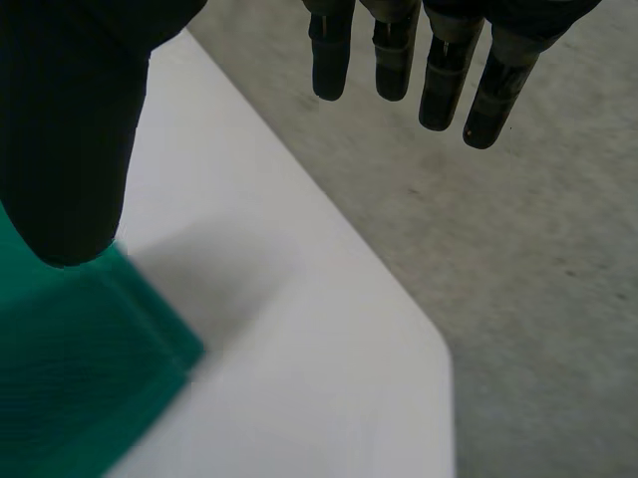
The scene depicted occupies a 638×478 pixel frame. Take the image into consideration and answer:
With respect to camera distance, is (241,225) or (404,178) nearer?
(241,225)

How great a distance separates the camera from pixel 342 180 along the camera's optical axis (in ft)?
1.979

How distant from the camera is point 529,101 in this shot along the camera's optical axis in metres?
0.497

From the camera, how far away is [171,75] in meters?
0.472

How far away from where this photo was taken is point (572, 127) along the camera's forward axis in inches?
19.42

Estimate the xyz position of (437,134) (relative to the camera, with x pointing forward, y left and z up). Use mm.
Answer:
(543, -168, 140)

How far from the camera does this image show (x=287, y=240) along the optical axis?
0.458m

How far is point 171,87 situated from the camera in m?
0.456

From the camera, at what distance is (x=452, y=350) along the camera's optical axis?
64.0 cm

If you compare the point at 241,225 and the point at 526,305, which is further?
the point at 526,305

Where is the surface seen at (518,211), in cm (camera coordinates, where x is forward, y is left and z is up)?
(54.5, -28.3, 3.4)

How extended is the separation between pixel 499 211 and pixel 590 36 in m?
0.231

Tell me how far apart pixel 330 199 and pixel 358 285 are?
5.93 inches

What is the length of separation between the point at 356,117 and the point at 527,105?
0.733 ft

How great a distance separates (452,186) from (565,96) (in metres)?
0.174

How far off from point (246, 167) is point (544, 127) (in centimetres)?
38.4

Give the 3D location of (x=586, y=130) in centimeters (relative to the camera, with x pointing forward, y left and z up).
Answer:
(49.0, -34.2, 13.2)

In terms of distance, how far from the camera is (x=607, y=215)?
1.686 ft

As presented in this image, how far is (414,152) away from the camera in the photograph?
0.560 meters

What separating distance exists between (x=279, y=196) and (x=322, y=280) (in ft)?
0.393

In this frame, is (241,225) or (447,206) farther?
(447,206)
